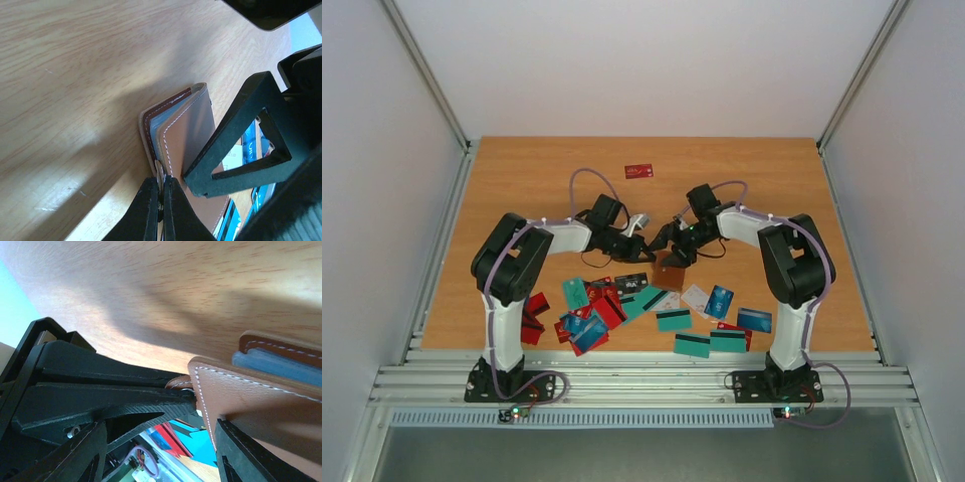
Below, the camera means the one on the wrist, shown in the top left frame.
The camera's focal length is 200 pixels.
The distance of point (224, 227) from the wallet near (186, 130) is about 15 centimetres.
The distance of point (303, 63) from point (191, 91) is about 7 centimetres.
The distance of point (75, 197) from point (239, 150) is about 20 centimetres.
